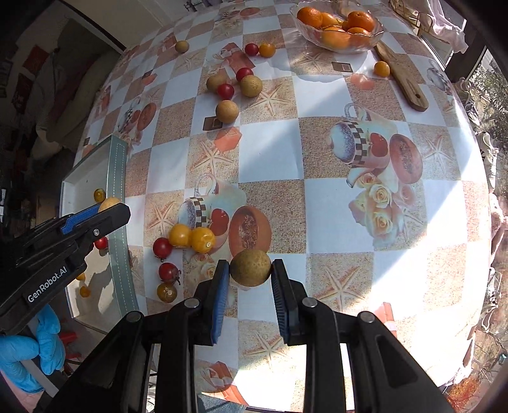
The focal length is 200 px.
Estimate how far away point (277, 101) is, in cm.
18.6
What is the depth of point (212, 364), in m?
0.173
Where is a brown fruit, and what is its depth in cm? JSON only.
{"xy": [249, 267], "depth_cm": 11.0}
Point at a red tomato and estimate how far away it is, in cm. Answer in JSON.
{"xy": [224, 91], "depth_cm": 18.9}
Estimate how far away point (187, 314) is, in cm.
6.7
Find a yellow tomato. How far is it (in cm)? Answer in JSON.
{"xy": [202, 237], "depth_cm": 17.2}
